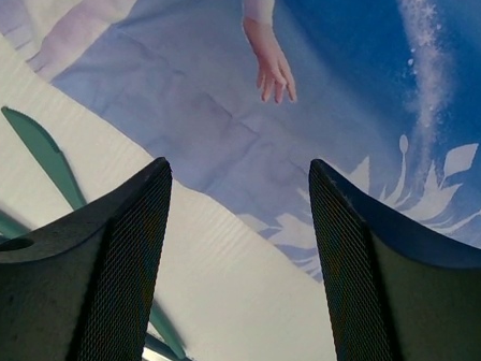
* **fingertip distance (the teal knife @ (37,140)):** 142 mm
